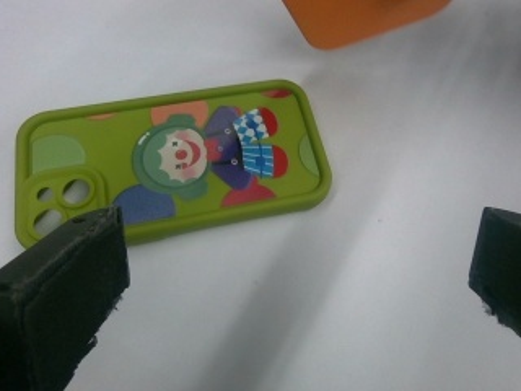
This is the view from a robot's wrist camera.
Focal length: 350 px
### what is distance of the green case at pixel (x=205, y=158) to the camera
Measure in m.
approx. 0.177 m

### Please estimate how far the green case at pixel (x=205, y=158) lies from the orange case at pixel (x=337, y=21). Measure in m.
approx. 0.096 m

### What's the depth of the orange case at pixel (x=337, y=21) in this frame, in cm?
approx. 17.8 cm

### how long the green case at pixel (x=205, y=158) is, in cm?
approx. 14.8 cm

